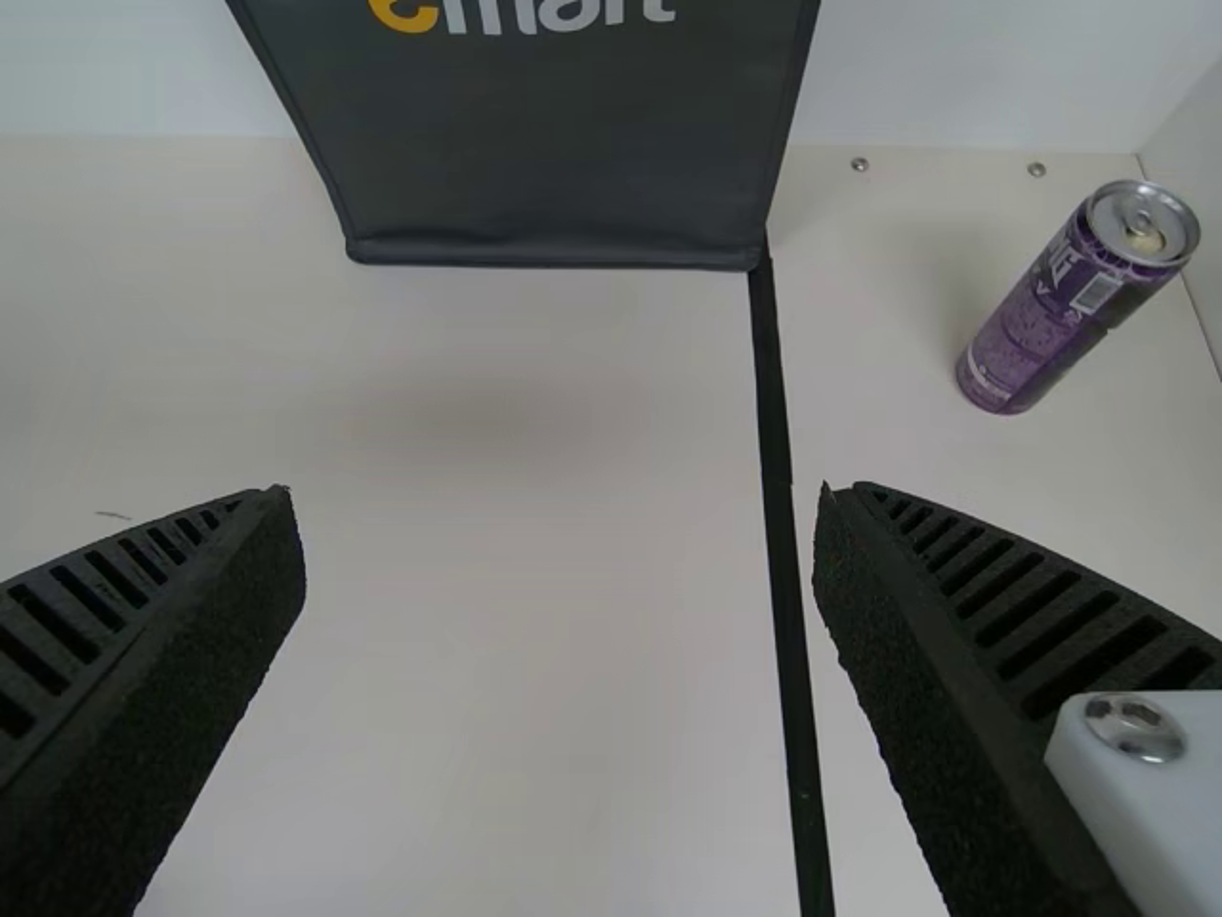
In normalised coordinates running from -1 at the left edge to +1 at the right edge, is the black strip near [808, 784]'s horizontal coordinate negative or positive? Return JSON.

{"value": "positive"}

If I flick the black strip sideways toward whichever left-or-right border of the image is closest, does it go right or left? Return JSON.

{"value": "right"}

